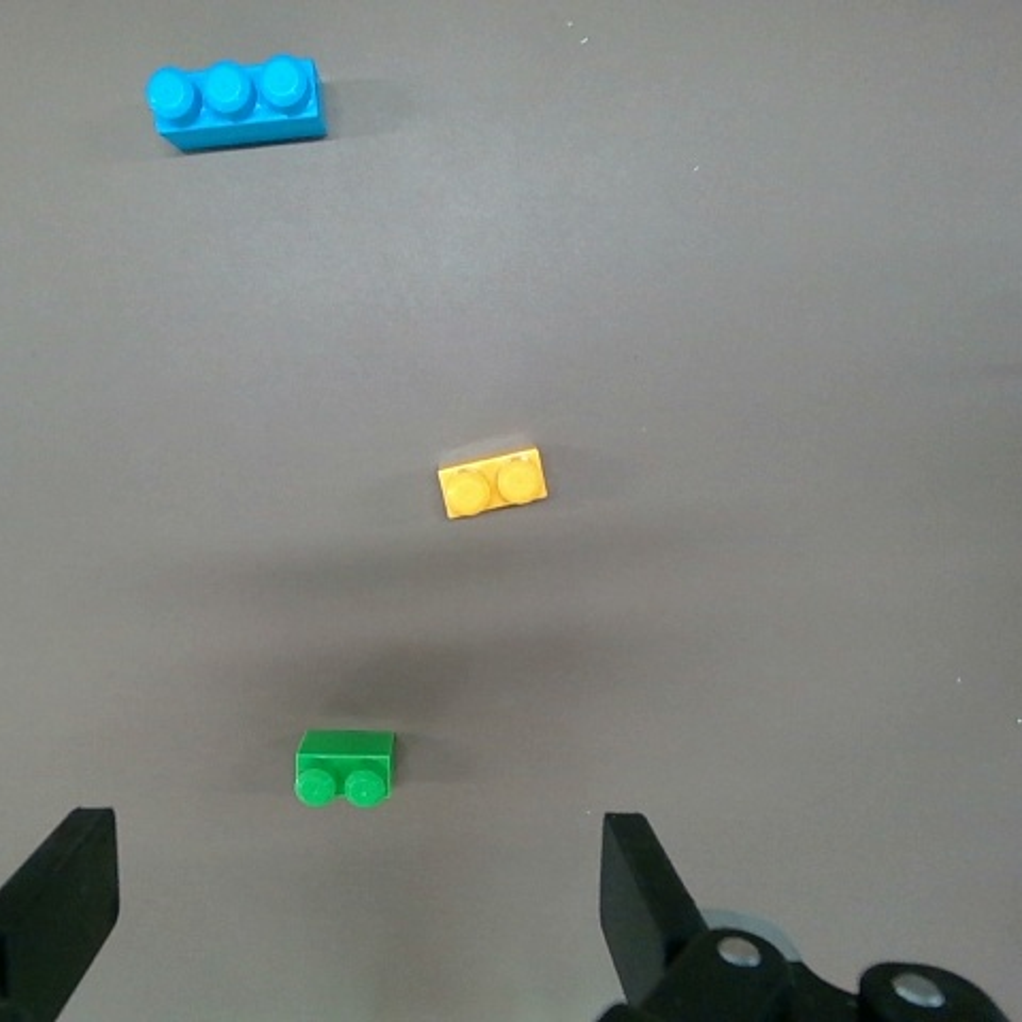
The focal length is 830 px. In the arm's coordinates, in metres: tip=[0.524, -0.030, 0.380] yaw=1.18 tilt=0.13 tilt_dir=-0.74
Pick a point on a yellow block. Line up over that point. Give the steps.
Yellow block: pixel (505, 480)
Spot straight below the gripper: (425, 490)
Error right in the picture ≈ 0.049 m
Error up in the picture ≈ 0.014 m
Picture right, in the arm's axes = (cos(yaw), sin(yaw)) = (cos(1.18), sin(1.18)) = (0.381, 0.925)
Picture up, in the arm's axes = (-sin(yaw), cos(yaw)) = (-0.925, 0.381)
Move = error right · picture right + error up · picture up = 0.049 · (0.381, 0.925) + 0.014 · (-0.925, 0.381) = (0.006, 0.051) m
Target = tip + move = (0.524, -0.030) + (0.006, 0.051) = (0.530, 0.021) m
Length of the move = √(0.006² + 0.051²) = 0.051 m
Already lined up (within 0.02 m)? 0.051 ≥ 0.02, so no
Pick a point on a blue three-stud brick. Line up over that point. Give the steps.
Blue three-stud brick: pixel (226, 105)
Spot straight below the gripper: (425, 490)
Error right in the picture ≈ -0.104 m
Error up in the picture ≈ 0.226 m
Picture right, in the arm's axes = (cos(yaw), sin(yaw)) = (cos(1.18), sin(1.18)) = (0.381, 0.925)
Picture up, in the arm's axes = (-sin(yaw), cos(yaw)) = (-0.925, 0.381)
Move = error right · picture right + error up · picture up = -0.104 · (0.381, 0.925) + 0.226 · (-0.925, 0.381) = (-0.249, -0.010) m
Target = tip + move = (0.524, -0.030) + (-0.249, -0.010) = (0.275, -0.040) m
Length of the move = √((-0.249)² + (-0.010)²) = 0.249 m
Already lined up (within 0.02 m)? 0.249 ≥ 0.02, so no
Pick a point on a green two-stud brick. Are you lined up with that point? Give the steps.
Green two-stud brick: pixel (350, 765)
Spot straight below the gripper: (425, 490)
Error right in the picture ≈ -0.051 m
Error up in the picture ≈ -0.172 m
Picture right, in the arm's axes = (cos(yaw), sin(yaw)) = (cos(1.18), sin(1.18)) = (0.381, 0.925)
Picture up, in the arm's axes = (-sin(yaw), cos(yaw)) = (-0.925, 0.381)
Move = error right · picture right + error up · picture up = -0.051 · (0.381, 0.925) + (-0.172) · (-0.925, 0.381) = (0.140, -0.113) m
Target = tip + move = (0.524, -0.030) + (0.140, -0.113) = (0.664, -0.143) m
Length of the move = √(0.140² + (-0.113)²) = 0.180 m
Lined up (within 0.02 m)? 0.180 ≥ 0.02, so no
